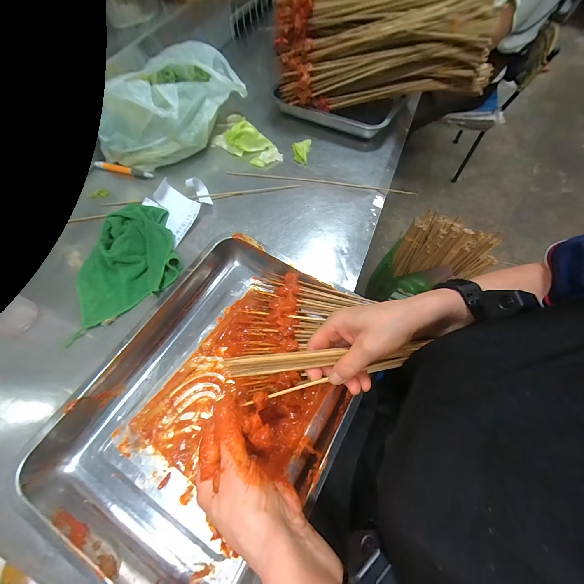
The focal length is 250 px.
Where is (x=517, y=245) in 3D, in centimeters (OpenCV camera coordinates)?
(101.2, -20.8, 113.4)

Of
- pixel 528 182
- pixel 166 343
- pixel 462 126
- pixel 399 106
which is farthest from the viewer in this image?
pixel 528 182

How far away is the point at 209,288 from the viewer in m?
0.403

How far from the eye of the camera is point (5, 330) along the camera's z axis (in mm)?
379

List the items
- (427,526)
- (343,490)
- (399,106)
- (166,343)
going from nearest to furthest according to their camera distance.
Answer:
(427,526)
(343,490)
(166,343)
(399,106)

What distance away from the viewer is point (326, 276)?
16.72 inches

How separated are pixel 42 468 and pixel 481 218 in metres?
1.635

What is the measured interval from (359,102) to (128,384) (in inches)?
28.27

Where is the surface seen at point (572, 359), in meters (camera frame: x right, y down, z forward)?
(0.158, 0.038, 0.142)

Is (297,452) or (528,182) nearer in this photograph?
(297,452)

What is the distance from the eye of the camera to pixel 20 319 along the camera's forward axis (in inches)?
15.39

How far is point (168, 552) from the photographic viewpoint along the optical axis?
0.268m

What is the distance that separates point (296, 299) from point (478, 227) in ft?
4.317

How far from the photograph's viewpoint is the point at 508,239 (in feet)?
3.785

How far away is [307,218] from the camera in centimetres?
48.0

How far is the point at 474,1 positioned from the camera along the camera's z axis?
16.32 inches

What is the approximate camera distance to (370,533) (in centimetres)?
19.2

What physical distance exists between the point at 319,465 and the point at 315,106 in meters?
0.699

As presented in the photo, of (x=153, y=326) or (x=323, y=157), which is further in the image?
(x=323, y=157)

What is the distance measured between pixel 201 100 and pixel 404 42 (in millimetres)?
411

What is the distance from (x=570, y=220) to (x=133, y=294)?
1.821 meters

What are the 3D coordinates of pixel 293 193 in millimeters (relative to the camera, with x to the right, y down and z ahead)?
(4, -198, 508)

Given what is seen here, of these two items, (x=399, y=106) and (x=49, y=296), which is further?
(x=399, y=106)
